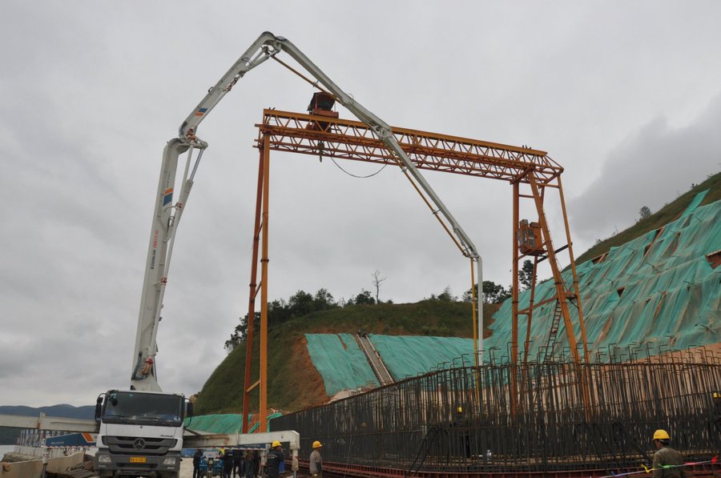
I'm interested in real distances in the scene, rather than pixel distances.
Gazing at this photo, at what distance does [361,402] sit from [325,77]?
11.6 m

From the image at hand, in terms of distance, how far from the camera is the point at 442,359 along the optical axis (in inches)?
2355

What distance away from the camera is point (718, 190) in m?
51.7

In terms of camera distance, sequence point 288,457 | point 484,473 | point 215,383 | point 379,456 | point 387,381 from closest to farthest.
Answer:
point 484,473 → point 379,456 → point 288,457 → point 387,381 → point 215,383

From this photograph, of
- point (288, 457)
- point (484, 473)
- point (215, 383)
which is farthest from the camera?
point (215, 383)

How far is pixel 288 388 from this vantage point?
5403 centimetres

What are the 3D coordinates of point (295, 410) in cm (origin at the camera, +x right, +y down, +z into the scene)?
(-543, 1425, 5012)

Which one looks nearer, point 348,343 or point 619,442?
point 619,442

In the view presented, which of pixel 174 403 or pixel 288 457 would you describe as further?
pixel 288 457

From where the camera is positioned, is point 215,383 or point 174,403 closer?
point 174,403

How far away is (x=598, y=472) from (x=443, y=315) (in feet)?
193

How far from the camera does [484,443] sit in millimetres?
13336

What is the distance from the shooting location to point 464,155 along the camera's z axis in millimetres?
27859

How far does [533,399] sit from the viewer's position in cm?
1399

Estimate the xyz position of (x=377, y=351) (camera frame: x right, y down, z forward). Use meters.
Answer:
(1.69, 11.12, 59.34)

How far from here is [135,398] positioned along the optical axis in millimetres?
14062

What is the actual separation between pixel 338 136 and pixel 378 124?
6.78 feet

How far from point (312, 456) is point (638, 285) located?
123ft

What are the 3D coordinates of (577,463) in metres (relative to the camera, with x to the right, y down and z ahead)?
(4.74, 4.90, 13.18)

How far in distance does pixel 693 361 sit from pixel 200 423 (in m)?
45.7

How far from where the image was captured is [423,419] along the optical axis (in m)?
15.0

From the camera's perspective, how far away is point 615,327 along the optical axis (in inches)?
1642

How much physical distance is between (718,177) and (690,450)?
5043 centimetres
